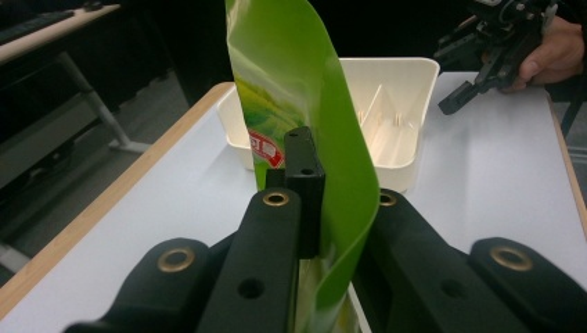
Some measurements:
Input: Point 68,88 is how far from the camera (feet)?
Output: approximately 5.9 feet
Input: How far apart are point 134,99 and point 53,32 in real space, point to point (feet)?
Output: approximately 4.3 feet
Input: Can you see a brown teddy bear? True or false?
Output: false
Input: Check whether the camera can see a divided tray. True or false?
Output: true
